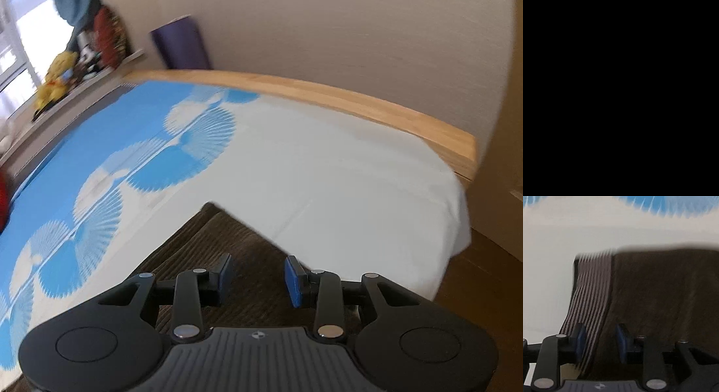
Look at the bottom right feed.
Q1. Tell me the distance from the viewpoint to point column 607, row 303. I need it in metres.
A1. 0.179 m

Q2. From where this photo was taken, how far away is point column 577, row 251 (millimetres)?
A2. 260 mm

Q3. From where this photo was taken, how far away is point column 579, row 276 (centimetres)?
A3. 20.5 cm

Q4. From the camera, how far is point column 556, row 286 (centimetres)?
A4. 24.5 cm

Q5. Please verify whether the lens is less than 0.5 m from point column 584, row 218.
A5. yes

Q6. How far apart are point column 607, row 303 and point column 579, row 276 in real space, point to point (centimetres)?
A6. 5.0 cm

